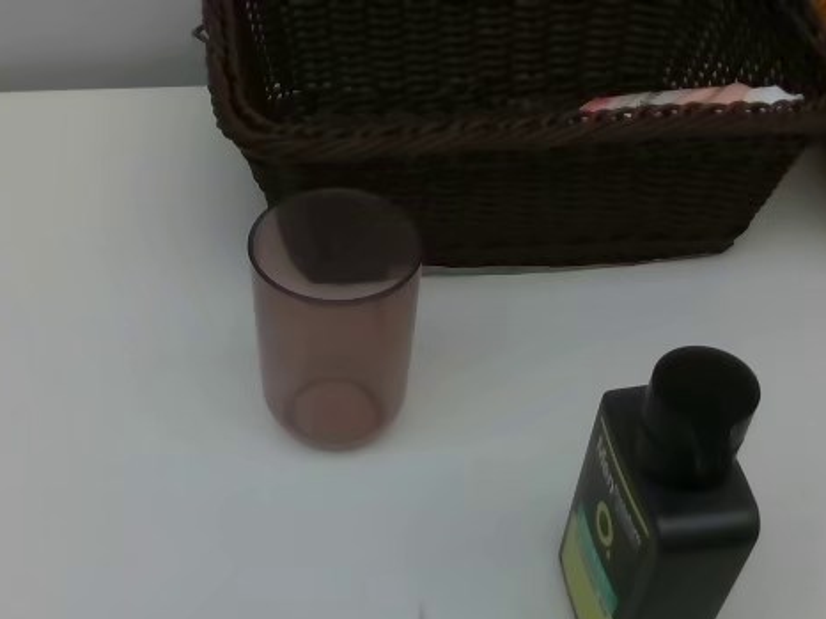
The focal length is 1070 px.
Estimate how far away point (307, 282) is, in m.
0.43
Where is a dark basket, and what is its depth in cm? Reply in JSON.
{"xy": [431, 105], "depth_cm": 62.6}
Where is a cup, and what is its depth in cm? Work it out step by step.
Location: (334, 252)
Endpoints: (334, 188), (334, 447)
Apparent size = 447 − 188 = 259 px
Physical size ≈ 10.9 cm
Depth = focal length × physical size / apparent size = 1070 × 10.9 / 259 = 45.0 cm
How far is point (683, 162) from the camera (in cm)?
49.2
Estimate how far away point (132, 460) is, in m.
0.47
